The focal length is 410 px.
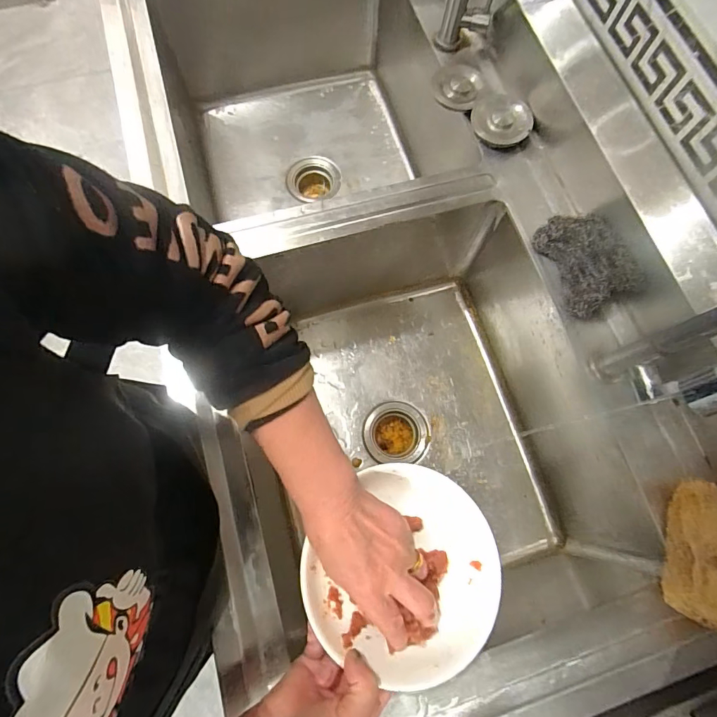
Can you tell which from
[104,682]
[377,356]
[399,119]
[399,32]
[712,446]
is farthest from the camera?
[399,119]

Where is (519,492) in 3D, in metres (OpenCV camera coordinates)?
(0.271, 0.226, 0.698)

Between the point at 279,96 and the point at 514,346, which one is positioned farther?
the point at 279,96

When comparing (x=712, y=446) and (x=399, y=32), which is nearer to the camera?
(x=712, y=446)

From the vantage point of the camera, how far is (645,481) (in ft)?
1.56

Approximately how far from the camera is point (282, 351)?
1.051 feet

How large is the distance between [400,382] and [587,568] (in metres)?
0.38

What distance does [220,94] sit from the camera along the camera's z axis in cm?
88.4

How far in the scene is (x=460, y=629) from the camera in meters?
0.36

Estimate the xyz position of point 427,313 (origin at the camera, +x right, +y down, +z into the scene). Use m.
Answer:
(0.129, -0.084, 0.775)

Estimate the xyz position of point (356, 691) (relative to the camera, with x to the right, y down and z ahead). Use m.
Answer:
(-0.002, 0.248, 0.308)

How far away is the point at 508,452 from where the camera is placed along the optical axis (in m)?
0.71

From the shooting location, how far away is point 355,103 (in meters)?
0.91

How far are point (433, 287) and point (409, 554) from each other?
1.735 ft

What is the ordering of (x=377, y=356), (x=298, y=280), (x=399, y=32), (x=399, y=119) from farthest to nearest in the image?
1. (x=399, y=119)
2. (x=399, y=32)
3. (x=377, y=356)
4. (x=298, y=280)

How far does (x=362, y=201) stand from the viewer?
1.815 ft

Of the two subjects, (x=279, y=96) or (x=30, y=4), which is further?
(x=30, y=4)

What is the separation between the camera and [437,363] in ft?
2.47

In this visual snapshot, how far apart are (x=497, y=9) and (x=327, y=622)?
809 mm

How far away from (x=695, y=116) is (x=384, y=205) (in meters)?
0.34

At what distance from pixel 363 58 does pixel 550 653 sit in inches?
44.01

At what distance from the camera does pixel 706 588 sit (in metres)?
0.37

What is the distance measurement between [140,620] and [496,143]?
25.79 inches
